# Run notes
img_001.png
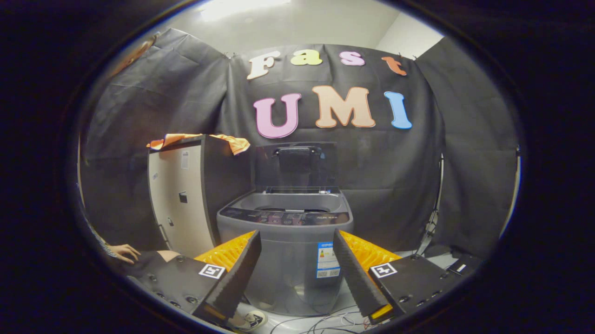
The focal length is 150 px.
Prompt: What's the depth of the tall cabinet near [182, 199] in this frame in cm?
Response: 38.2 centimetres

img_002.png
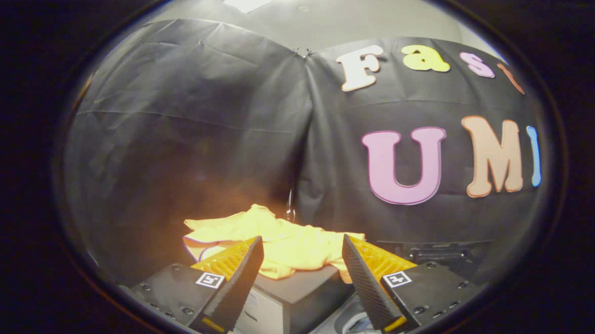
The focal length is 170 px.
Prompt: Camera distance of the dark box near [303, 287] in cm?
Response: 15.9 centimetres

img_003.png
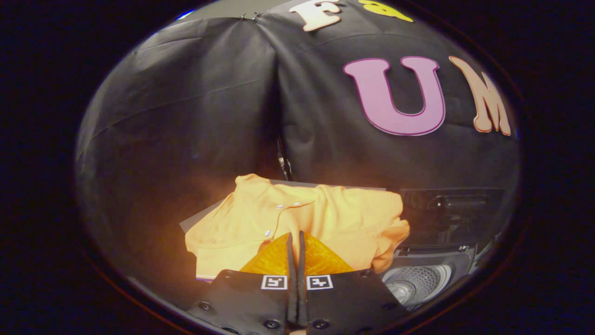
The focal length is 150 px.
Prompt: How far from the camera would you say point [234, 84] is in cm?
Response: 35.1 centimetres

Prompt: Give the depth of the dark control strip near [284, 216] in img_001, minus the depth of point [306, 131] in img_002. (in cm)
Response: -30.0 centimetres

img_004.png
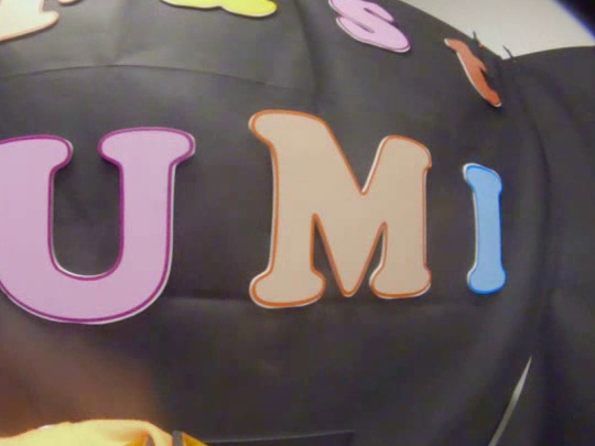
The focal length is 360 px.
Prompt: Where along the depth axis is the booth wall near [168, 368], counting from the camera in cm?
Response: 41.7 centimetres

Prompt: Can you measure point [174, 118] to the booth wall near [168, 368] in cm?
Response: 38.6 centimetres

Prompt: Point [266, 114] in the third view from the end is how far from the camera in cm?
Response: 60.2 centimetres

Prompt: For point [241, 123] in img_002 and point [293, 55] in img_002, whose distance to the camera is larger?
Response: point [293, 55] in img_002

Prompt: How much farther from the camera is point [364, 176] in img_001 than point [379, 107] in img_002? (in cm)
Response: 22.5 centimetres

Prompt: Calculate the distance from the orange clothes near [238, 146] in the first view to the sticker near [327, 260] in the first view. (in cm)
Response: 51.4 centimetres

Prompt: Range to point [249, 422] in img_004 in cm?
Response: 45.1 centimetres

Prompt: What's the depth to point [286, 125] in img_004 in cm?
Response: 47.4 centimetres

